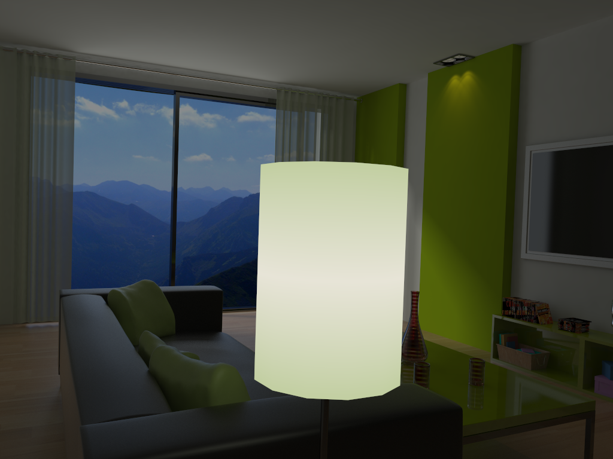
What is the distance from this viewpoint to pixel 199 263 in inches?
474

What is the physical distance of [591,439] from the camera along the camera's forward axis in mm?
2418

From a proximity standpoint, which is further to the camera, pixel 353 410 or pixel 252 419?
pixel 353 410

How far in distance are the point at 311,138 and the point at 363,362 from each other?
5.54 meters

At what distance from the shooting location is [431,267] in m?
5.34

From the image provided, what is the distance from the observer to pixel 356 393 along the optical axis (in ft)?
2.92

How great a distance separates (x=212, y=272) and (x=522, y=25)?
30.4 ft

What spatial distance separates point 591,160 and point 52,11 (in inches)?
165

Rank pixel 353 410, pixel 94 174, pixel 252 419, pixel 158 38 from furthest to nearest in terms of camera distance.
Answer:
pixel 94 174, pixel 158 38, pixel 353 410, pixel 252 419

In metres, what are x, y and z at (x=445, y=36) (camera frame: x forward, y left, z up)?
(4.33, -1.13, 1.57)

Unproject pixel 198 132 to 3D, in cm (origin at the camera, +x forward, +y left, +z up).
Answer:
(1192, 243, 217)

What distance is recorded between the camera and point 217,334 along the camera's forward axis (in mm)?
3405

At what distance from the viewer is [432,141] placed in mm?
5355

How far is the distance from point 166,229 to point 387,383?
11.4 metres

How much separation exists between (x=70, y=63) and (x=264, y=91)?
205cm

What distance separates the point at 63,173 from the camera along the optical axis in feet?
16.8

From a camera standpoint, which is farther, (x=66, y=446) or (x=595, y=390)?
(x=595, y=390)

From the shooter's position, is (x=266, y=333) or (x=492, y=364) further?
(x=492, y=364)

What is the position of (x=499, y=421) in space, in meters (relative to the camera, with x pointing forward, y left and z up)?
(2.16, -0.79, -0.78)

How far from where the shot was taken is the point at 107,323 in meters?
2.42

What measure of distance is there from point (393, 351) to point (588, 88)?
12.4 feet

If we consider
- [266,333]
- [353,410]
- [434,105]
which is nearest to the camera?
[266,333]

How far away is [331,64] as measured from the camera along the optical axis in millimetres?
5251
